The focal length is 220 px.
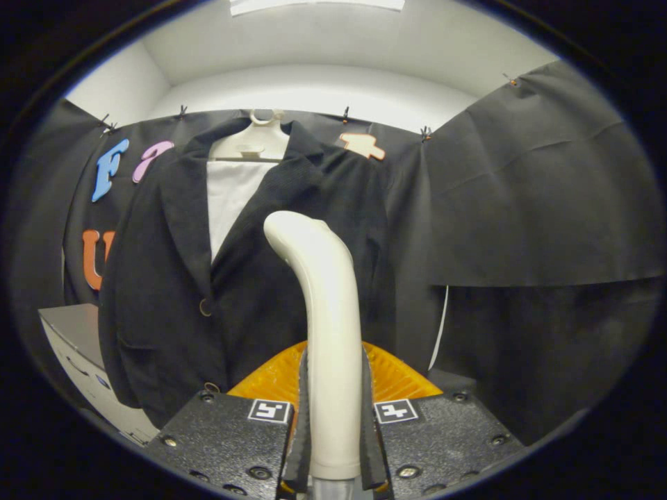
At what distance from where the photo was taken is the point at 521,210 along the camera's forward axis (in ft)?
1.27

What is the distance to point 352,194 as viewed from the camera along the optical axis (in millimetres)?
292

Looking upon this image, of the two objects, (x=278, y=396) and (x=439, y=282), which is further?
(x=439, y=282)

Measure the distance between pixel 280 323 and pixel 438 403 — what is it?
0.674 feet

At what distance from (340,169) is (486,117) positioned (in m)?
0.61

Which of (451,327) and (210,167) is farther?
(451,327)

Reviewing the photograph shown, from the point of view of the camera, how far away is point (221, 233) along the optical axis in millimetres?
253

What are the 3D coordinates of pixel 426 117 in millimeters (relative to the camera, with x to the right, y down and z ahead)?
(536, -887, 992)

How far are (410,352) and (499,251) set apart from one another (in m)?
0.56

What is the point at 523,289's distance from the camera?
0.41m

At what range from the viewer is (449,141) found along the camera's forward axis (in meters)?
0.66

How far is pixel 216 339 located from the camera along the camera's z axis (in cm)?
21.2

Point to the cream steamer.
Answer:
(321, 312)

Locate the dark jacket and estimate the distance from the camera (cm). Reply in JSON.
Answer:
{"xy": [249, 278], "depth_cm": 24.0}

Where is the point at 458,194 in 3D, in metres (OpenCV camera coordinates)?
(0.405, -0.210, 0.623)

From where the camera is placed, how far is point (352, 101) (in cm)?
91.2

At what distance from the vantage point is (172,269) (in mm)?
220

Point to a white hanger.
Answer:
(251, 142)

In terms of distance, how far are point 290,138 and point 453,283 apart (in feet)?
2.05

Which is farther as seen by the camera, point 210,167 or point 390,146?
point 390,146
